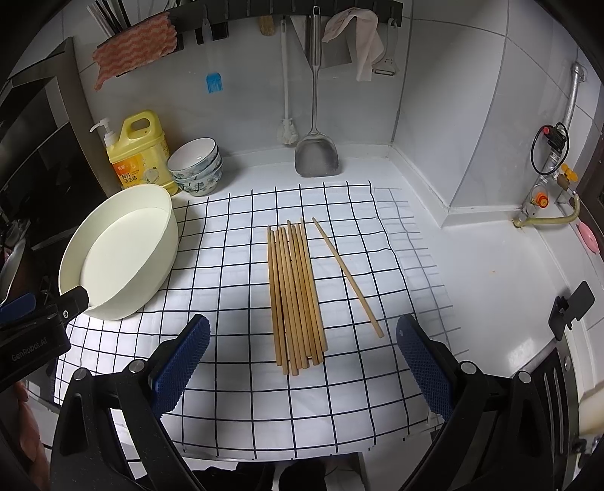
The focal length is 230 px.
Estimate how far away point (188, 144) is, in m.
0.436
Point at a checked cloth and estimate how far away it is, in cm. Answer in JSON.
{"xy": [234, 397], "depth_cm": 24.2}
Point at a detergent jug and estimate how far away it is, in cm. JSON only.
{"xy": [142, 151], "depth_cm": 35.8}
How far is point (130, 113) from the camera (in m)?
0.342
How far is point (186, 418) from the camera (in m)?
0.215
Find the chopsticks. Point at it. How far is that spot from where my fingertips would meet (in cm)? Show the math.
Where the fingertips would meet: at (305, 321), depth: about 12.9 cm
Chopsticks: at (296, 295), depth: about 32.9 cm
Forward = object depth - fingertip depth = 32.9 - 12.9 = 20.0 cm
Right of the fingertips: about -1.0 cm
Down from the fingertips: about 1.7 cm
Straight-line distance = sqrt(forward^2 + right^2 + down^2) = sqrt(20.0^2 + (-1.0)^2 + 1.7^2) = 20.1 cm
